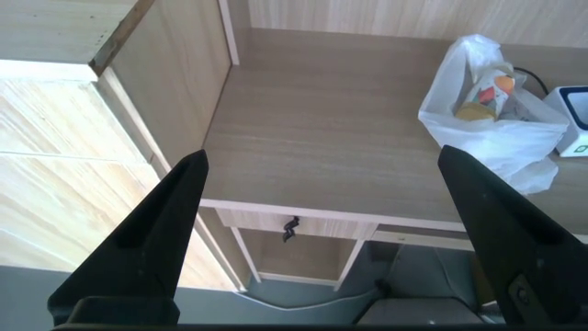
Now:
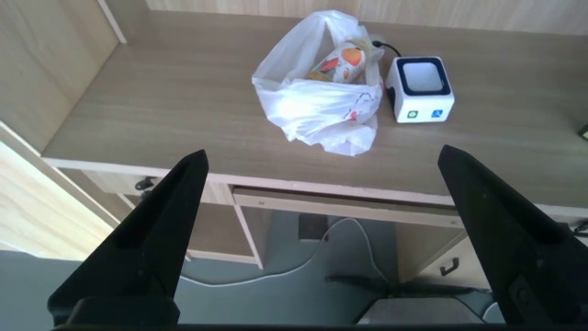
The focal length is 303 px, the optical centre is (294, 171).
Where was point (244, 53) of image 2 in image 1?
[368, 77]
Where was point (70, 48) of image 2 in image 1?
[206, 75]
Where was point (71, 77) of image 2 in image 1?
[204, 106]
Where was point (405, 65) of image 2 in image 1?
[569, 95]
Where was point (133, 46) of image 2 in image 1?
[247, 68]
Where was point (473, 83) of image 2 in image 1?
out of view
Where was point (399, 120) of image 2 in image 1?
[562, 155]
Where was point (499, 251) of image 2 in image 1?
on the gripper
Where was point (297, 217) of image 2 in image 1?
hidden
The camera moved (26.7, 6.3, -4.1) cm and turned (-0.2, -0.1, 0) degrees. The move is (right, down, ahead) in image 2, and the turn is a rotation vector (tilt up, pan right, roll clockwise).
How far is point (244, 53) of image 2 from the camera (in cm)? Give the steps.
In image 1: (368, 77)
Lens distortion: small
Without the rotation = (368, 77) rotated by (0.2, 0.1, 0) degrees = (369, 76)
Parallax in x = 369 - 244 = 125 px
Pixels from centre = 369 - 294 = 75 px
Depth = (focal length * move right - pixels from centre * move ahead) / parallax = (303 * 26.7 - 75 * (-4.1)) / 125 = (8090.1 - (-307.5)) / 125 = 8397.6 / 125 = 67.2 cm
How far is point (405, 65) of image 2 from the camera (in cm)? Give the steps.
In image 1: (569, 95)
Lens distortion: small
Without the rotation = (569, 95) rotated by (0.2, 0.1, 0) degrees = (570, 94)
Parallax in x = 570 - 405 = 165 px
Pixels from centre = 570 - 294 = 276 px
Depth = (focal length * move right - pixels from centre * move ahead) / parallax = (303 * 26.7 - 276 * (-4.1)) / 165 = (8090.1 - (-1131.6)) / 165 = 9221.7 / 165 = 55.9 cm
